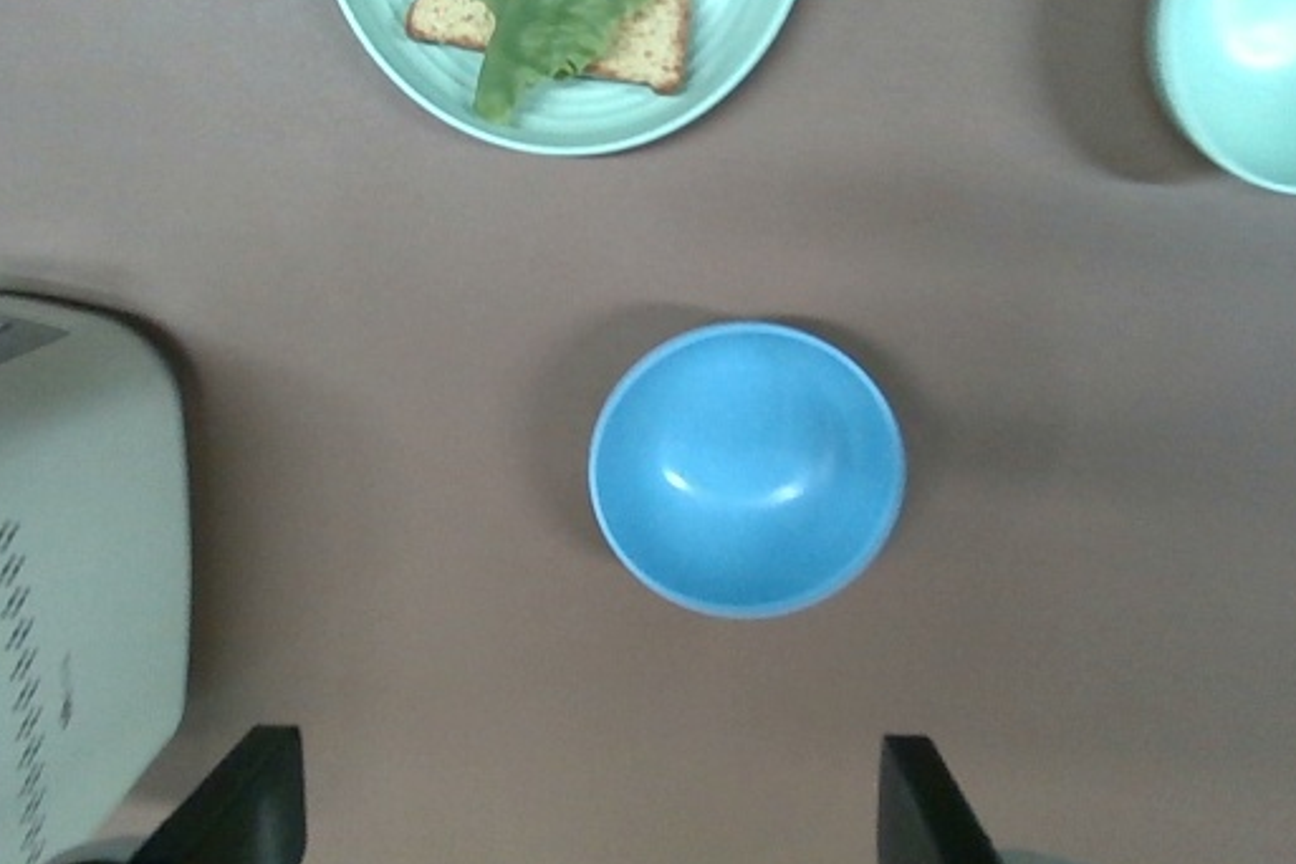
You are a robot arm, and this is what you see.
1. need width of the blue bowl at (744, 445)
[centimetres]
13.8
